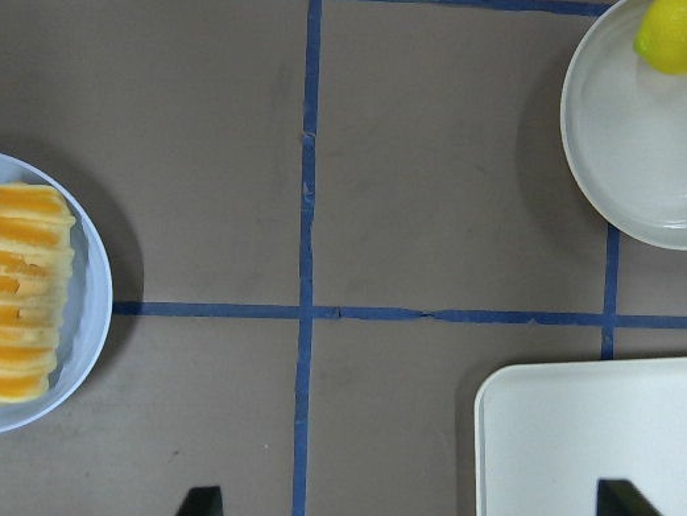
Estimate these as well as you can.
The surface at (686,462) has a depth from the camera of 477 millimeters.
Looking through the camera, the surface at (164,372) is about 462 millimeters away.
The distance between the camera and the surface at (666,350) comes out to 477 millimeters.
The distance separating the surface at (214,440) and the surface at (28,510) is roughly 148 millimeters.
